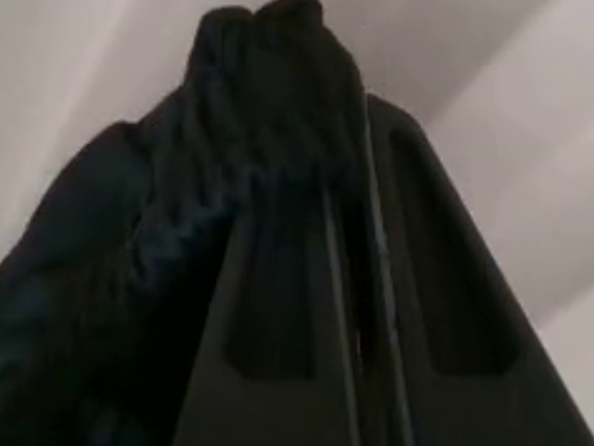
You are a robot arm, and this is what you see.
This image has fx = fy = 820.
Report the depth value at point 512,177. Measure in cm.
61.2
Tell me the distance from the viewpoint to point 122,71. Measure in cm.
71.1
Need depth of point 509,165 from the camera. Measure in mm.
606
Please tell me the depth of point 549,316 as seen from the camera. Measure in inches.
27.2
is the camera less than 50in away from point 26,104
yes
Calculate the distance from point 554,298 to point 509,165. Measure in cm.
13.5
